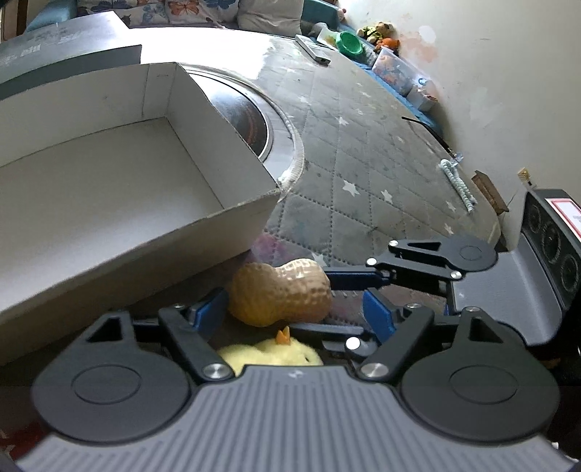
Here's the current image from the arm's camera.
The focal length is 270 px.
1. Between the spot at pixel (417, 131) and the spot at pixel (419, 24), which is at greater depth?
The spot at pixel (419, 24).
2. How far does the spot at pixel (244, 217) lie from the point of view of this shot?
16.4 centimeters.
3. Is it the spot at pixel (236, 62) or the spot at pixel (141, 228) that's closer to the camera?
The spot at pixel (141, 228).
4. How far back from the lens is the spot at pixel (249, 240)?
20.2 centimeters.
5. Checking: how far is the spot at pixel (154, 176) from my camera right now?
21.3 centimeters.
